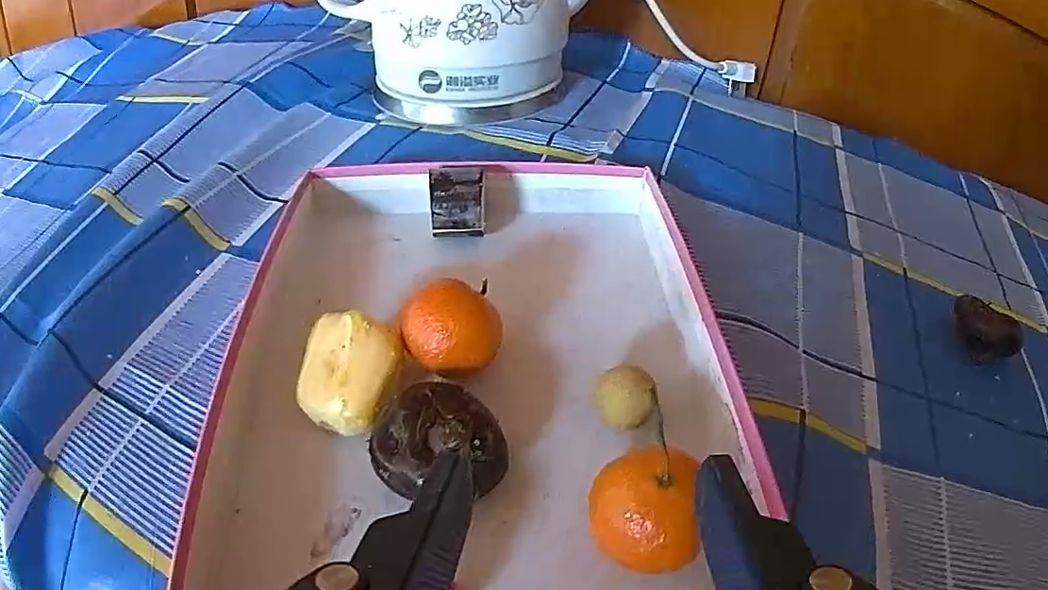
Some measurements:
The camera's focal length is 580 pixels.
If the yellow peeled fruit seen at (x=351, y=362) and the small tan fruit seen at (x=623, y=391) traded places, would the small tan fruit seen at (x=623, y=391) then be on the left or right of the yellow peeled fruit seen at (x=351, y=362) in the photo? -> Left.
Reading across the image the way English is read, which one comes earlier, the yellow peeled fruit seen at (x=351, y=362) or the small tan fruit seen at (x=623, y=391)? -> The yellow peeled fruit.
